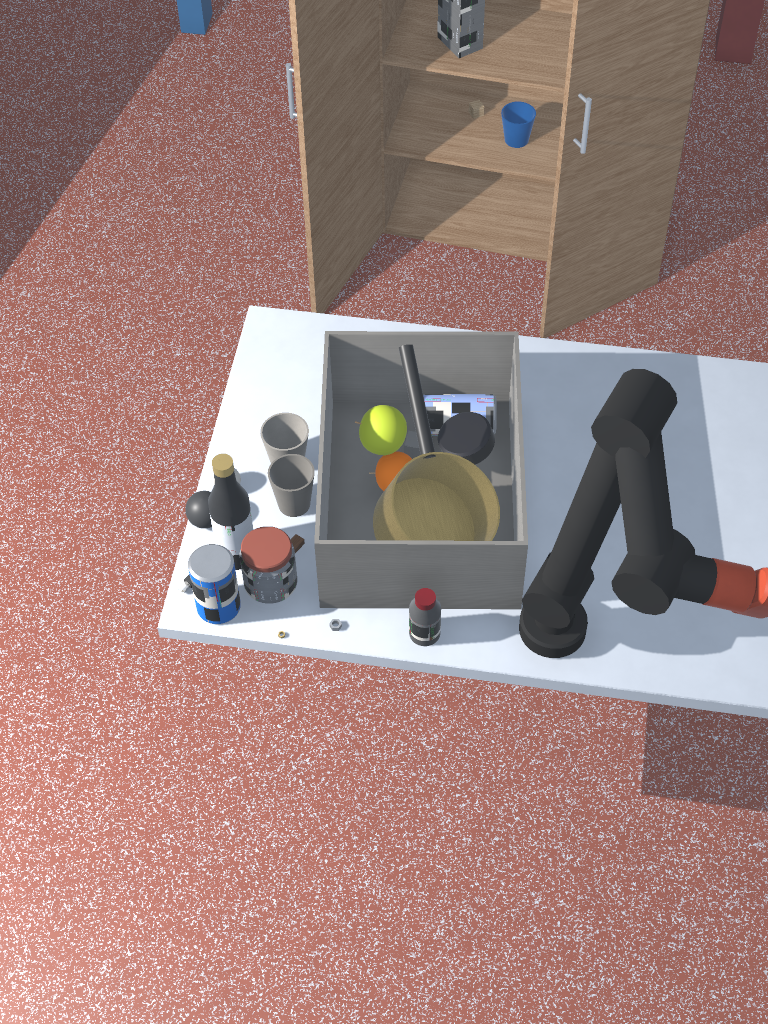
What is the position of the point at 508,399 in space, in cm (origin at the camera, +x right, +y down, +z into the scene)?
(20.3, -18.3, 256.5)

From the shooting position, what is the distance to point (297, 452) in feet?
8.028

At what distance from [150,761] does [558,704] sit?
2.680 ft

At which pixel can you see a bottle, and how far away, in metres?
(229, 508), 2.274 metres

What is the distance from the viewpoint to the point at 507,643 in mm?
2313

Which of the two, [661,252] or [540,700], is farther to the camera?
[661,252]

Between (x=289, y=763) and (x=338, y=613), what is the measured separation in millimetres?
825

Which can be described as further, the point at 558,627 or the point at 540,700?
the point at 540,700

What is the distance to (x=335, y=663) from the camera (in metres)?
3.218

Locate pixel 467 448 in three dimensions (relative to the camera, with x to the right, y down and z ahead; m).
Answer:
(0.128, -0.097, 2.417)

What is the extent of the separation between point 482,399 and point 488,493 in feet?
0.658

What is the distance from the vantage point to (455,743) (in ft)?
10.202

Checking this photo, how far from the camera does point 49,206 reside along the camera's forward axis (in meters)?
4.006

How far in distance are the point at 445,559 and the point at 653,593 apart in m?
0.436

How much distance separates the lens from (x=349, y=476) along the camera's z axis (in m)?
2.491

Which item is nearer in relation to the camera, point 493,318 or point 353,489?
point 353,489

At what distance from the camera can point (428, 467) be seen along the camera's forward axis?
2.380m

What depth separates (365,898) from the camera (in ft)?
9.599
